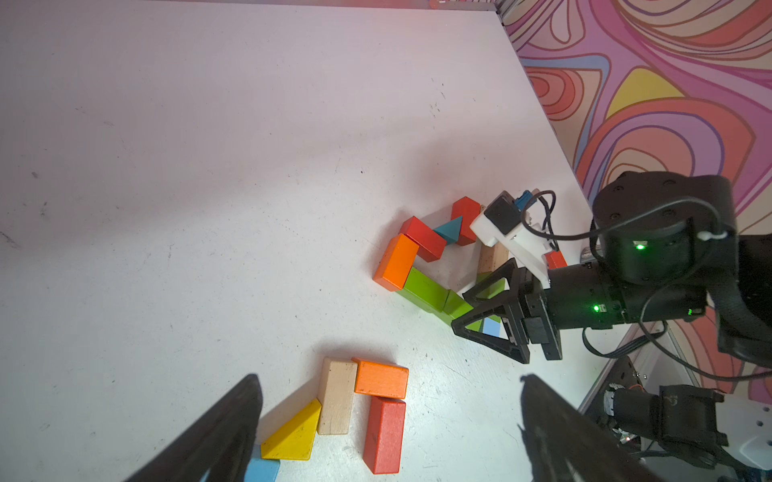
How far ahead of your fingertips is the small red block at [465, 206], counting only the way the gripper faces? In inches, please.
Roughly 12.2 inches.

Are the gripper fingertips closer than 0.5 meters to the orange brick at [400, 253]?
Yes

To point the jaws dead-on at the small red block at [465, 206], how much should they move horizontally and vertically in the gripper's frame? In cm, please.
Aligning the claw with the small red block at [465, 206] in the tool frame takes 11.4 centimeters to the right and 5.4 centimeters down.

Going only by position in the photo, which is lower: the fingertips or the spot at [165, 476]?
The spot at [165, 476] is lower in the photo.

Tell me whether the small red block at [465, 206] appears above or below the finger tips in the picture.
In the picture, the small red block at [465, 206] is above the finger tips.

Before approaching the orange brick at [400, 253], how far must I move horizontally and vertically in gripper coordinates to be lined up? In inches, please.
In the gripper's own frame, pointing the fingers straight at the orange brick at [400, 253] calls for a shift of 0.6 inches to the right and 3.1 inches down.

